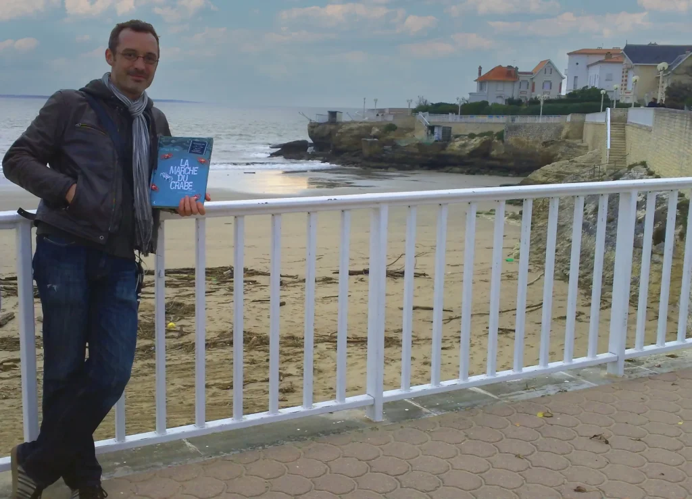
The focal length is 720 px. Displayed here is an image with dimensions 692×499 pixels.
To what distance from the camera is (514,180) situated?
131 feet

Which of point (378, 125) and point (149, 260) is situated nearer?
point (149, 260)

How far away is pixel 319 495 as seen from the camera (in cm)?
277

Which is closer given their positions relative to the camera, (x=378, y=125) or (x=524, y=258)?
(x=524, y=258)

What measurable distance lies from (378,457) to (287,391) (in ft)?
7.80

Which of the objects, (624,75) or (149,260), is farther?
(624,75)

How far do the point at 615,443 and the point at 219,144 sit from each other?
204ft

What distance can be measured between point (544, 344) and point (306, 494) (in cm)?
170

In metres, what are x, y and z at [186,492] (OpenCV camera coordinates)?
(-0.61, 0.93, 2.77)

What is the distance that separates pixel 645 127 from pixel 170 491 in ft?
95.7

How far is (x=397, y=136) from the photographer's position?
2243 inches

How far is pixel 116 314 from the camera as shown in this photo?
2572mm

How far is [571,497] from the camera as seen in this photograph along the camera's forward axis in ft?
9.18

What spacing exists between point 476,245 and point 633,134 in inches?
851

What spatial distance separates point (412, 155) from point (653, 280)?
39557 millimetres

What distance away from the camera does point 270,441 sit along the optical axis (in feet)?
10.7

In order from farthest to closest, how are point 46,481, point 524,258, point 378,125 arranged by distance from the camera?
point 378,125 → point 524,258 → point 46,481

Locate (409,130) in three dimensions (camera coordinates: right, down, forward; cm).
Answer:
(528, -994, 6044)

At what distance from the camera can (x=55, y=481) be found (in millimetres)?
2734

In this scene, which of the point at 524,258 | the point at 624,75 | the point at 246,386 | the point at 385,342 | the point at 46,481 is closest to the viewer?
the point at 46,481

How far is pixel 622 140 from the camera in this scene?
1378 inches

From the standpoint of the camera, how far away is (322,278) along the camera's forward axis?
9.95m

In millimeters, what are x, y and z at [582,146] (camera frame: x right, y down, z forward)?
(14661, -6358, 44750)
